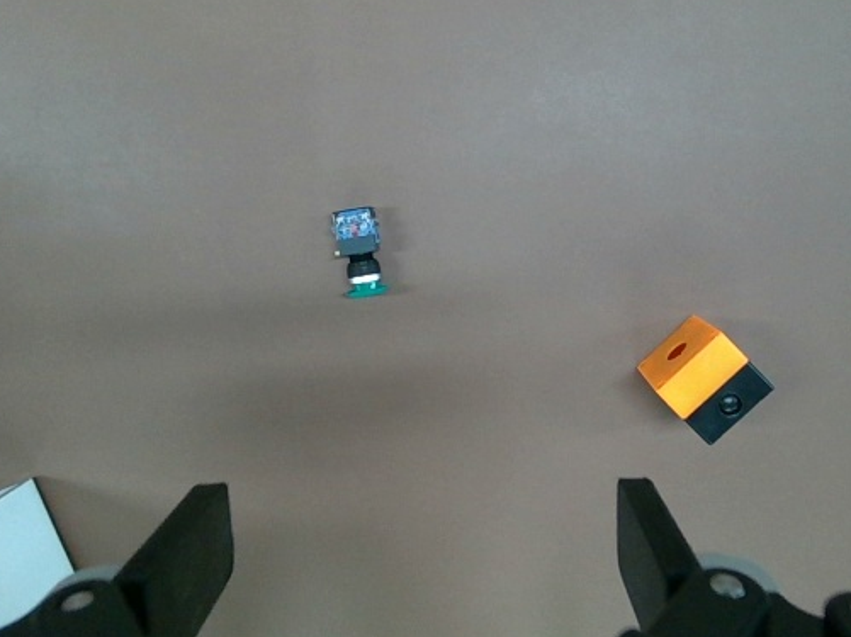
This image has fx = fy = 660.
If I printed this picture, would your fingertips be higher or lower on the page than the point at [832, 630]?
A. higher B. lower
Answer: A
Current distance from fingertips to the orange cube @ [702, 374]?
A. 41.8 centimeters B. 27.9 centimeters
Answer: A
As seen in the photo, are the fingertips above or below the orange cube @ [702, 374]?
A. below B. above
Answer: A
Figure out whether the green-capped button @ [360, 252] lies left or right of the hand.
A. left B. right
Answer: A
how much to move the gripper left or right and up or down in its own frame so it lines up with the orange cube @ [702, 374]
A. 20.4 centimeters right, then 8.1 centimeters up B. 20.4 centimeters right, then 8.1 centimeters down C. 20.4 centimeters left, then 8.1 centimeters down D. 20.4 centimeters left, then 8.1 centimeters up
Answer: B
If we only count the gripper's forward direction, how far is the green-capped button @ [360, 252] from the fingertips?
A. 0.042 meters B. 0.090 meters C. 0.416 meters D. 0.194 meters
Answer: C
